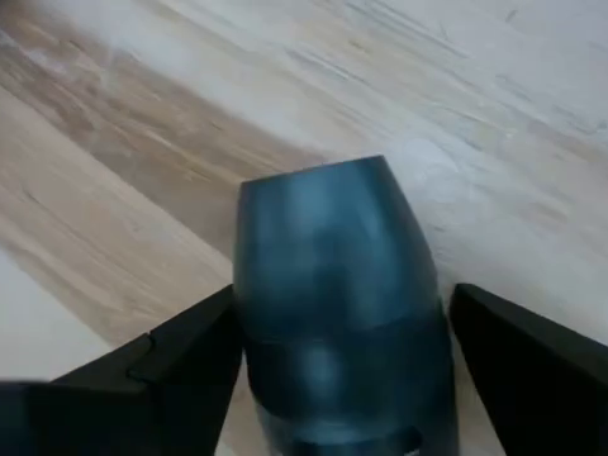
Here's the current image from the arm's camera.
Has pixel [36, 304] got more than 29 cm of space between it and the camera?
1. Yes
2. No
2. No
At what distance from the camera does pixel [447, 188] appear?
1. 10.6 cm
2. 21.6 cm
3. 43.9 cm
1. 10.6 cm
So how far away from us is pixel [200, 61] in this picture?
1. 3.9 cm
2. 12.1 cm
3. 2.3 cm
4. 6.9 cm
2. 12.1 cm
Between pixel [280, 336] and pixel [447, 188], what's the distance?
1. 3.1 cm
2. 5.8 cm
2. 5.8 cm
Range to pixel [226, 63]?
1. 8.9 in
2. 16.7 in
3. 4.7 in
3. 4.7 in
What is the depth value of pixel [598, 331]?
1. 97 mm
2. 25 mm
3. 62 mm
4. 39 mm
1. 97 mm
